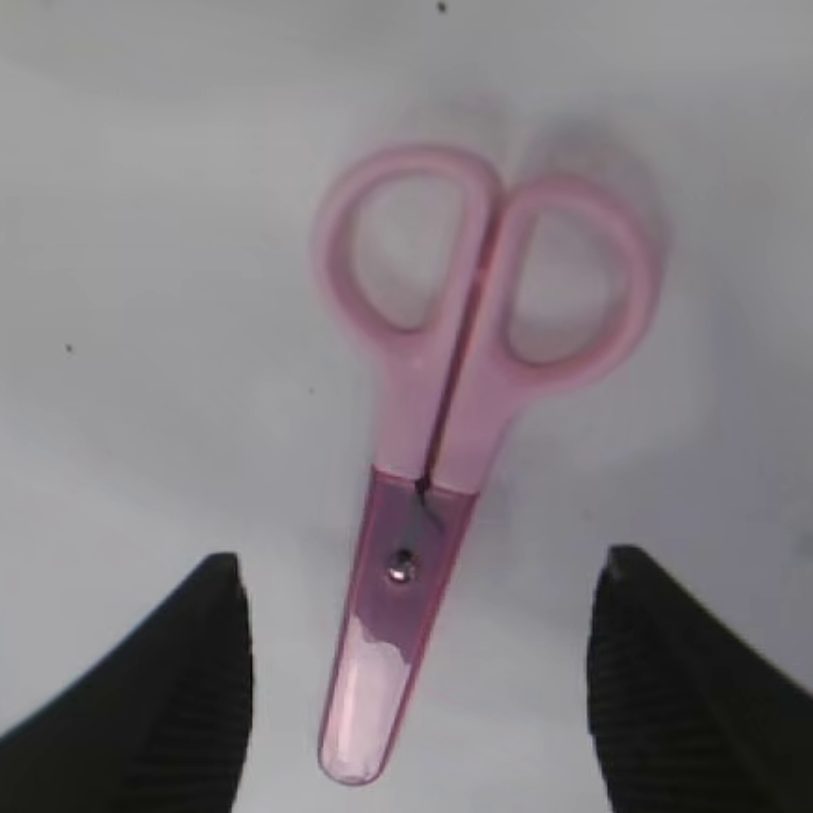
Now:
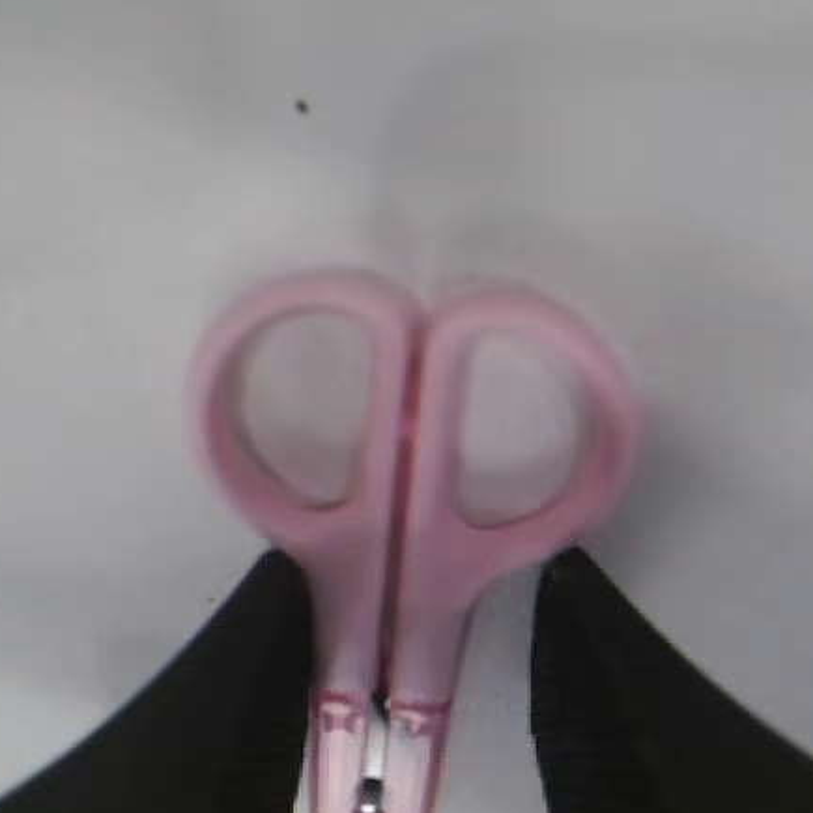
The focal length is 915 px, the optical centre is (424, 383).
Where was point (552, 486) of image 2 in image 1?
[584, 338]
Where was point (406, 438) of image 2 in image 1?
[477, 283]
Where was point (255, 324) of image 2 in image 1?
[373, 180]
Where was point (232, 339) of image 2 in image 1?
[354, 190]
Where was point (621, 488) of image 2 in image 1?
[637, 346]
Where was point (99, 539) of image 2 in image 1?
[228, 337]
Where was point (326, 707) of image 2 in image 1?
[380, 484]
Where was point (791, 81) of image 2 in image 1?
out of view
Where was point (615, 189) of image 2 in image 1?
[666, 105]
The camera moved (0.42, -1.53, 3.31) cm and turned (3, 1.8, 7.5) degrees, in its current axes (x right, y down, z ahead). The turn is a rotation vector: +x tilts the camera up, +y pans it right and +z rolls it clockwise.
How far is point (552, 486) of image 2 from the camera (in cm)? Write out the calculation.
Same point in image 1: (584, 338)
Lens distortion: small
Corrected for the turn = (584, 338) rotated by (-3, -1.8, -7.5) degrees = (550, 367)
Parallax in y = 367 - 486 = -119 px
Pixels from centre = 367 - 383 = -16 px
Depth = (focal length * move down - pixels from centre * move ahead) / parallax = (915 * (-1.53) - (-16) * 3.31) / (-119) = (-1399.95 - (-52.96)) / (-119) = -1346.99 / (-119) = 11.3 cm
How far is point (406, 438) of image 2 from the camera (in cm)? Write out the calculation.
Same point in image 1: (477, 283)
Lens distortion: small
Corrected for the turn = (477, 283) rotated by (-3, -1.8, -7.5) degrees = (438, 327)
Parallax in y = 327 - 438 = -111 px
Pixels from centre = 327 - 383 = -56 px
Depth = (focal length * move down - pixels from centre * move ahead) / parallax = (915 * (-1.53) - (-56) * 3.31) / (-111) = (-1399.95 - (-185.36)) / (-111) = -1214.59 / (-111) = 10.9 cm
